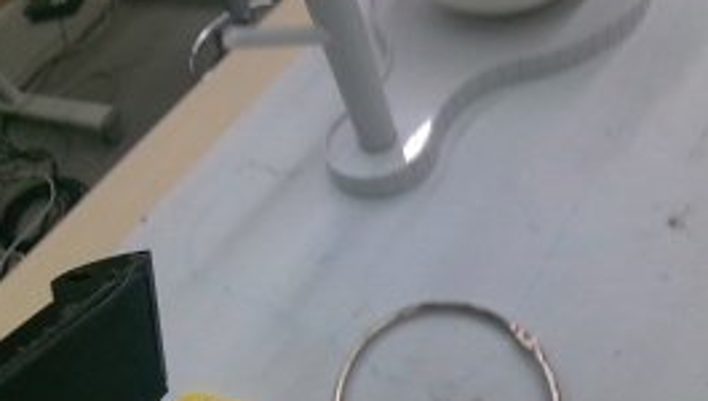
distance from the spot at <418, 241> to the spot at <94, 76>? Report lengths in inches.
62.7 inches.
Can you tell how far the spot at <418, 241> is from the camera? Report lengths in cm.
26.4 centimeters.
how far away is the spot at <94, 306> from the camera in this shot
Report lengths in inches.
3.0 inches.
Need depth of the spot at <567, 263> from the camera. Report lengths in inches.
9.3 inches.
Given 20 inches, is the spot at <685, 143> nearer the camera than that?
Yes.
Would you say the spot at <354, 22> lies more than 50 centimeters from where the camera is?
No.
